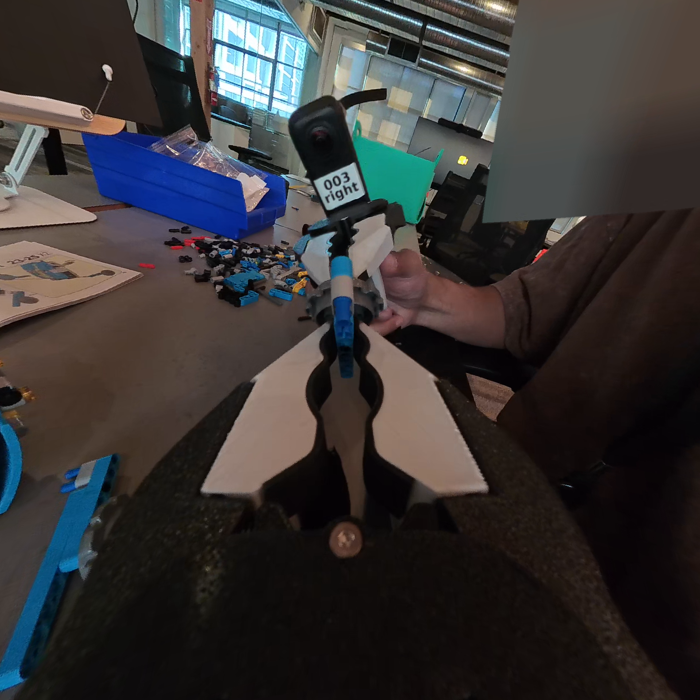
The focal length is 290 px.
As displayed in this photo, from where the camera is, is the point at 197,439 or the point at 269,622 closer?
the point at 269,622

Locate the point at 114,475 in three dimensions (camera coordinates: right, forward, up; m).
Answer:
(-0.130, 0.162, -0.069)

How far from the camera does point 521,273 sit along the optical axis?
1.225 ft

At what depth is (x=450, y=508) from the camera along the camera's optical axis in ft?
0.20

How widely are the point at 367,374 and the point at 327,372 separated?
0.55 inches

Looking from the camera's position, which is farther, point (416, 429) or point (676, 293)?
point (676, 293)

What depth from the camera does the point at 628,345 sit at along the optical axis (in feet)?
0.78

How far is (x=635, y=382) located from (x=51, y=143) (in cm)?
273.0

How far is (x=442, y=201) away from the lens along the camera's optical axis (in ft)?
10.24

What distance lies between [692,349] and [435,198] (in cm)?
340.2

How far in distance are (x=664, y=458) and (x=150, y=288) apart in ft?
1.59

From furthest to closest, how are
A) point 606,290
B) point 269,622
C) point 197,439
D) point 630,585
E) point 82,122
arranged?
point 82,122, point 606,290, point 630,585, point 197,439, point 269,622

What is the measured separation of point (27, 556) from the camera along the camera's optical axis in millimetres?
134

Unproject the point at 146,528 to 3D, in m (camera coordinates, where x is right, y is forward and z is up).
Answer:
(-0.039, 0.057, -0.034)

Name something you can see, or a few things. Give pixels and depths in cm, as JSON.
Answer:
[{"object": "gear", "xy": [322, 301], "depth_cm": 14.0}, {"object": "blue bin", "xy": [182, 185], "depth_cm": 50.2}]

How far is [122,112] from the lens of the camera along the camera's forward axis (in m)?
0.41

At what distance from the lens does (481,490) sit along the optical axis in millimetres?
64

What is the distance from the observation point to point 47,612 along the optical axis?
0.385 ft
